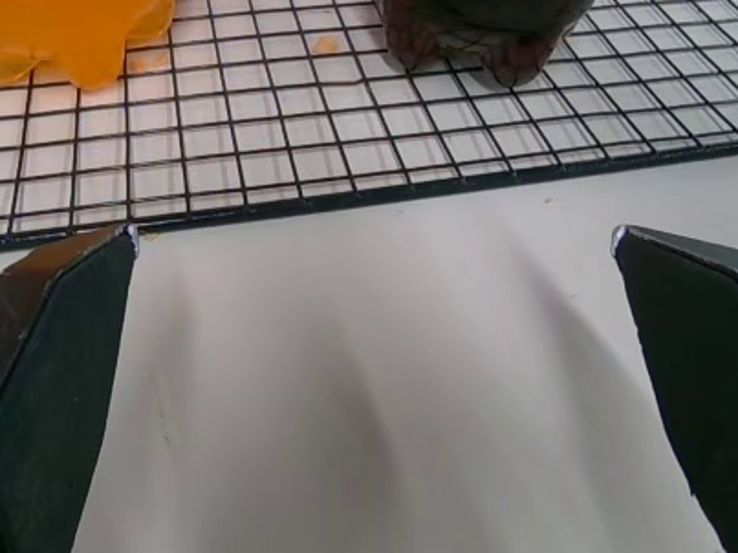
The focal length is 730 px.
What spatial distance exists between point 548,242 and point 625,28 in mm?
99

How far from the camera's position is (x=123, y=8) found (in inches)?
6.97

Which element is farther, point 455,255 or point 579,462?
point 455,255

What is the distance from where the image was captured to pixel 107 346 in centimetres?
9.1

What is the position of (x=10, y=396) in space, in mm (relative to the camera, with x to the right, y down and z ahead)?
(-32, 11, 64)

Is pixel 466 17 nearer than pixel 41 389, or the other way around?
pixel 41 389

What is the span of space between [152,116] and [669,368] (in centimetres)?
14.2

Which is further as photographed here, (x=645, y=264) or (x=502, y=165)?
(x=502, y=165)

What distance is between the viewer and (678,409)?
92 millimetres

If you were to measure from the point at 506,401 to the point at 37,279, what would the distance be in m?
0.095

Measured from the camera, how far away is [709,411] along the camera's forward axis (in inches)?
3.34

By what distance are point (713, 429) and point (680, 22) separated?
18.9cm

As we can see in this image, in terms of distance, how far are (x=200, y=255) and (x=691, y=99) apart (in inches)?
5.71

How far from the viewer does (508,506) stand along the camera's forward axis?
131 mm

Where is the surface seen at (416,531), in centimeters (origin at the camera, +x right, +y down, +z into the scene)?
(0.8, 4.3, 12.7)

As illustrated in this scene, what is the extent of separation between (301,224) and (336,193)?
0.042ft

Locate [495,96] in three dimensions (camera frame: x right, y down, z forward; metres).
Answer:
(0.035, -0.051, 0.202)

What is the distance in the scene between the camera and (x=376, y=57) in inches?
8.23

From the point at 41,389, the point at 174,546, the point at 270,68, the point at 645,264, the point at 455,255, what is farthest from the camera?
the point at 270,68

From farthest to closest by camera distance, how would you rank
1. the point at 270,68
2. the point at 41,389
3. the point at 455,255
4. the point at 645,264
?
1. the point at 270,68
2. the point at 455,255
3. the point at 645,264
4. the point at 41,389

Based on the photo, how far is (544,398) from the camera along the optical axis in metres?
0.145

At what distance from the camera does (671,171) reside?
19.0 cm

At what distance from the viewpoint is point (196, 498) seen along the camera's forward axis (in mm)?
126
